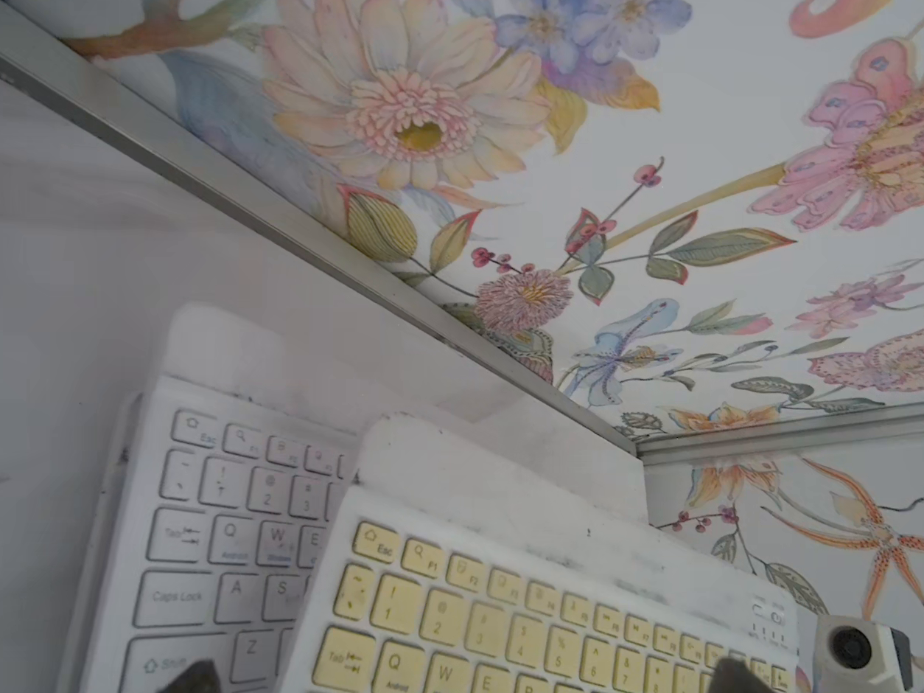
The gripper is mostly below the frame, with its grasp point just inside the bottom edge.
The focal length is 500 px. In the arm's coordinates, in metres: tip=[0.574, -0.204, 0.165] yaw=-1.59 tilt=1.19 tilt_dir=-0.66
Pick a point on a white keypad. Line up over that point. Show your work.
White keypad: pixel (191, 427)
Where the gripper would land: (276, 671)
Offset right in the image ≈ -0.016 m
Offset up in the image ≈ 0.063 m
Image right, in the arm's axes = (cos(yaw), sin(yaw)) = (cos(-1.59), sin(-1.59)) = (-0.019, -1.000)
Image up, in the arm's axes = (-sin(yaw), cos(yaw)) = (1.000, -0.019)
Move = offset right × image right + offset up × image up = -0.016 × (-0.019, -1.000) + 0.063 × (1.000, -0.019) = (0.063, 0.015) m
Goal = tip + move = (0.574, -0.204) + (0.063, 0.015) = (0.637, -0.189) m
Length of the move = √(0.063² + 0.015²) = 0.065 m
Lined up to begin with (within 0.02 m)? 0.065 ≥ 0.02, so no
